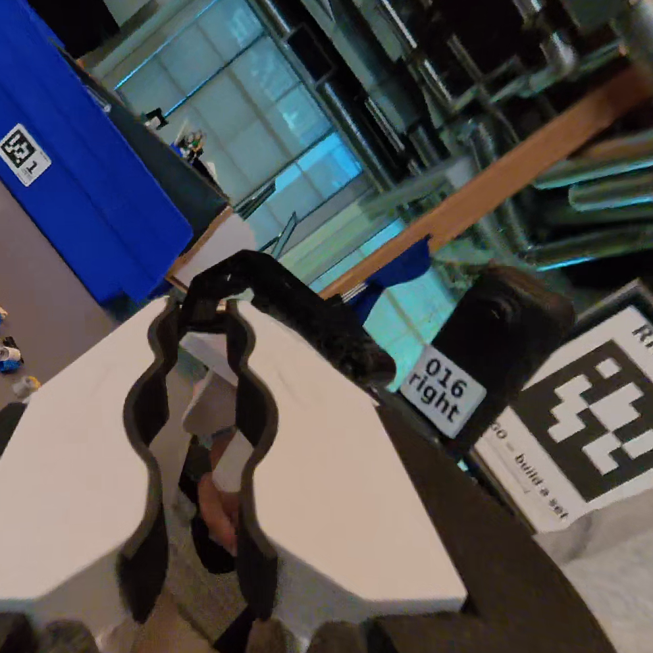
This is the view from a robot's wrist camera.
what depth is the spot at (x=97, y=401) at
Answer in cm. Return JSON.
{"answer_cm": 8.7}
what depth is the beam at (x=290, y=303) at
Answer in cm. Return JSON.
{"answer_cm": 16.0}
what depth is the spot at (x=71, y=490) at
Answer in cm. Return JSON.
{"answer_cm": 7.0}
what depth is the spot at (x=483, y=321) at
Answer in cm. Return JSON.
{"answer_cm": 27.0}
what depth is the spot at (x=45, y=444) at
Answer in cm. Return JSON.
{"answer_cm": 7.7}
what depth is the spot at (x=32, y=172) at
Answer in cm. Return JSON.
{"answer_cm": 39.5}
